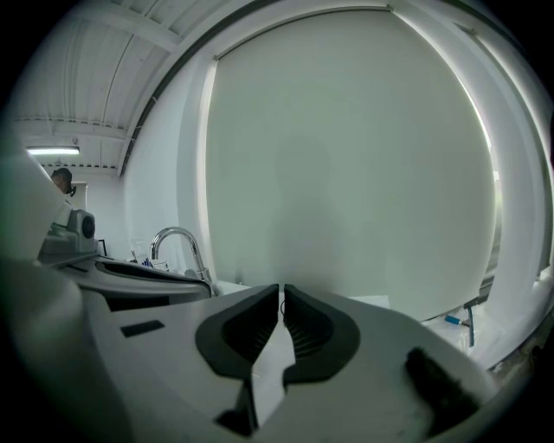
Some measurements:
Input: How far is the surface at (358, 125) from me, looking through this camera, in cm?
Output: 36.8
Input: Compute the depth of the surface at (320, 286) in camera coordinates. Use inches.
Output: 18.3
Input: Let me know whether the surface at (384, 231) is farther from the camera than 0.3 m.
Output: yes
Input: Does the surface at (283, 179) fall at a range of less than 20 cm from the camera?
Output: no
